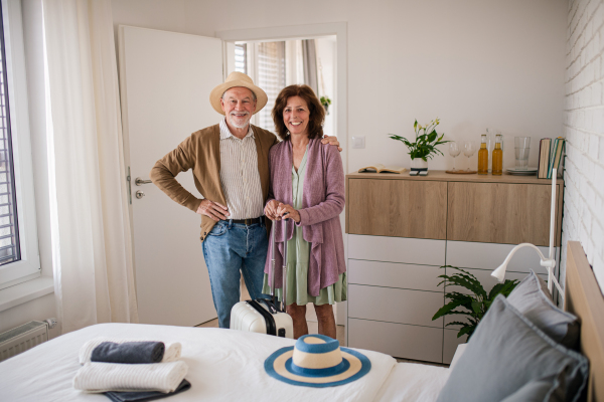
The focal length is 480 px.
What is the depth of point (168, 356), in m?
1.588
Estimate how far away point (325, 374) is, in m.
1.521
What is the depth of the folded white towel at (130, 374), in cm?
141.6
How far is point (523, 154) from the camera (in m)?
2.738
